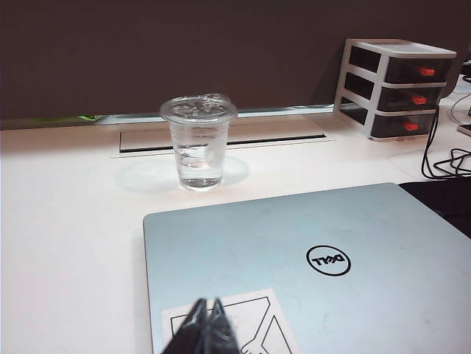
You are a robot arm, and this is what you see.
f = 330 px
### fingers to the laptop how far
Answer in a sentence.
I estimate 24.5 cm.

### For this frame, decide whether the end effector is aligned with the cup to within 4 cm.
no

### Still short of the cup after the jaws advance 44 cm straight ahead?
no

